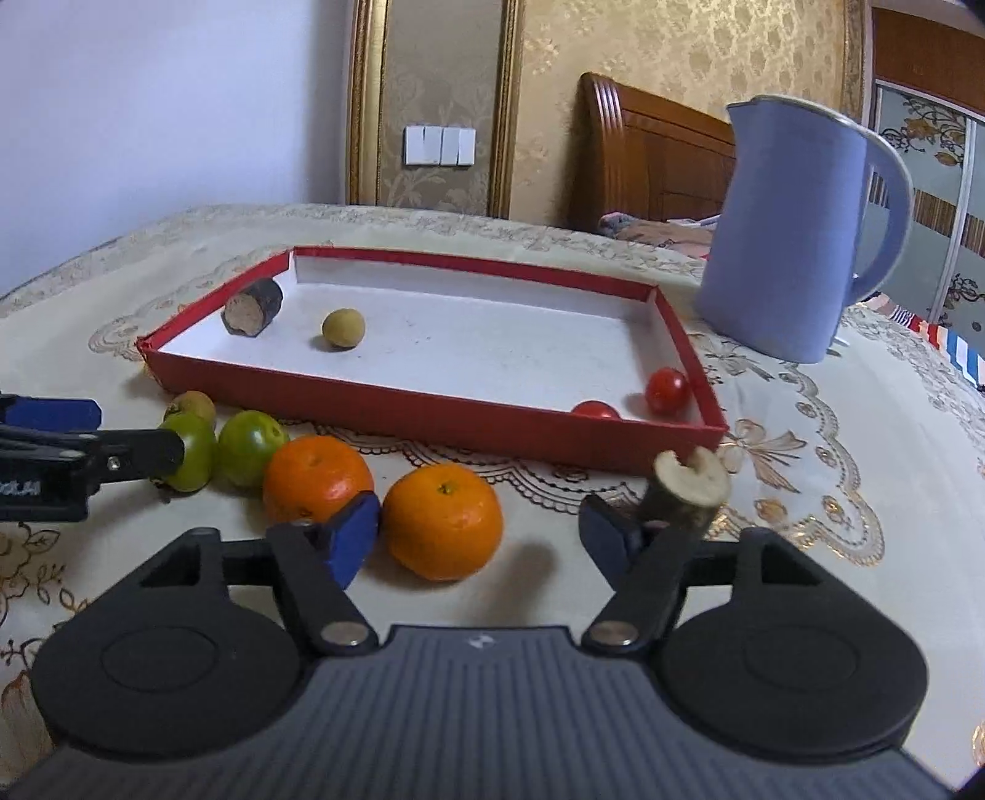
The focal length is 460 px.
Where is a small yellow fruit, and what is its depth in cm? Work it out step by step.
Location: (343, 328)
Edges: (343, 308), (343, 348)
Span in pixels = 348 - 308 = 40 px
Actual span ≈ 2.5 cm
Depth = focal length * actual span / span in pixels = 460 * 2.5 / 40 = 28.8 cm
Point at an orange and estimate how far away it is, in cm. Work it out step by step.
Location: (442, 515)
Edges: (391, 487), (492, 554)
Span in pixels = sqrt((492 - 391)^2 + (554 - 487)^2) = 121 px
Actual span ≈ 4.1 cm
Depth = focal length * actual span / span in pixels = 460 * 4.1 / 121 = 15.6 cm
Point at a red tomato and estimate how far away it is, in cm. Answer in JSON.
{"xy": [668, 390], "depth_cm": 24.2}
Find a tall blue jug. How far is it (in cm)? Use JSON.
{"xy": [777, 284], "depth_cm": 32.5}
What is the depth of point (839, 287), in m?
0.311
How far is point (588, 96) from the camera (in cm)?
104.8
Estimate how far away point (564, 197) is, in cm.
122.3
